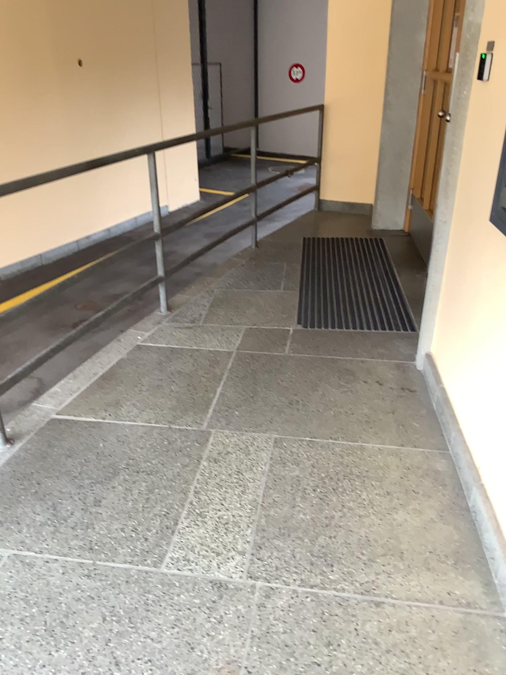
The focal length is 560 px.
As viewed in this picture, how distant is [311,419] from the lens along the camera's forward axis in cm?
230

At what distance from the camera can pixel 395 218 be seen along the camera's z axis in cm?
462

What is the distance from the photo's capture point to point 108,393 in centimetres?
250

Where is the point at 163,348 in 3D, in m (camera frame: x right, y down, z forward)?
(-0.46, 0.09, 2.88)

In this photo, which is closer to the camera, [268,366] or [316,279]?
[268,366]

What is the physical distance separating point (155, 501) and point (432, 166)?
3290mm

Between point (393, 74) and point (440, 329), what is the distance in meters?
2.82

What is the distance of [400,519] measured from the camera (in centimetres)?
178

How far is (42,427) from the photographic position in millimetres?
2258

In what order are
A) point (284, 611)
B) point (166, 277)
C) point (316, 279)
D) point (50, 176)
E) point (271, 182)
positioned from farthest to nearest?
point (271, 182) → point (316, 279) → point (166, 277) → point (50, 176) → point (284, 611)

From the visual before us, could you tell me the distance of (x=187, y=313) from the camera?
325 cm

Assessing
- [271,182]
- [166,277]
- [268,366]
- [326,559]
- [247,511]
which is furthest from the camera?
[271,182]

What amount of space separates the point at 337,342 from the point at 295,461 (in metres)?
0.99

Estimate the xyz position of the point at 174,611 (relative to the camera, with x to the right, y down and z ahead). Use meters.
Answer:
(-0.21, 0.75, 1.50)

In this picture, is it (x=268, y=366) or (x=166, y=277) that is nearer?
(x=268, y=366)

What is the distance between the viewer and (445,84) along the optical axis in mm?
3904

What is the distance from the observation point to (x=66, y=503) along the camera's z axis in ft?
6.12

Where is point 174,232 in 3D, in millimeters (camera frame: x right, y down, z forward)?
(-470, -591, 3365)

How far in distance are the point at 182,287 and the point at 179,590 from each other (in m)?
2.18

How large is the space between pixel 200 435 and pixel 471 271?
1.22m

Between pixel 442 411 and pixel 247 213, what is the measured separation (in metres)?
2.56

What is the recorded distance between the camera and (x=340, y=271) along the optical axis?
3.87 metres
